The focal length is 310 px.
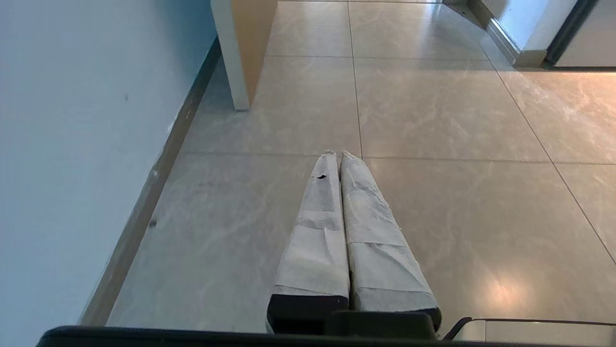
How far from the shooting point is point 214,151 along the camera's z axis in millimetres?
1027

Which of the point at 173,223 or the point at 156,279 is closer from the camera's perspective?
the point at 156,279

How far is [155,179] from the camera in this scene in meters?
0.888

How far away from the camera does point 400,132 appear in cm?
107.9

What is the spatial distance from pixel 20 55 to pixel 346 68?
3.586ft

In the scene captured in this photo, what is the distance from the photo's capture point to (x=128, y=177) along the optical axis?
2.559 ft

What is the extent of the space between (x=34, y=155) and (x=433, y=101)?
1.181m

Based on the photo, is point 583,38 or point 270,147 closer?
point 270,147

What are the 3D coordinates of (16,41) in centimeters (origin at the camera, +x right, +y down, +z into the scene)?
(-44.3, -20.9, 47.9)

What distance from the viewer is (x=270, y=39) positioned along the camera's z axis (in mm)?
1511

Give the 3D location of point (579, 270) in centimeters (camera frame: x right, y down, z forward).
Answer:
(67.3, 22.6, 76.1)

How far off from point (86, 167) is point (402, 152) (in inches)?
33.65

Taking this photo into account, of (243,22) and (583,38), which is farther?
(583,38)

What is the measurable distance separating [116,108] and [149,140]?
16.0 centimetres

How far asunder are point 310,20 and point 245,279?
1.406 metres

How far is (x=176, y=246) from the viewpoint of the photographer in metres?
0.808

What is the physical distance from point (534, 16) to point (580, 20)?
14.8 centimetres

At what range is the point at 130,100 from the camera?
77.7 centimetres

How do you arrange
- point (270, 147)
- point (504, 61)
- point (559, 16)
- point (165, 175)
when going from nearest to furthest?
point (165, 175) < point (270, 147) < point (559, 16) < point (504, 61)

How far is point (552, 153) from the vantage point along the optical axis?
1.012m

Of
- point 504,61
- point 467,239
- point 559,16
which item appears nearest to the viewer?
point 467,239

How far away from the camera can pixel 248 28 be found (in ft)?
3.542

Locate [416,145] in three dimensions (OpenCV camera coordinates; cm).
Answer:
(36.5, -10.8, 104.0)
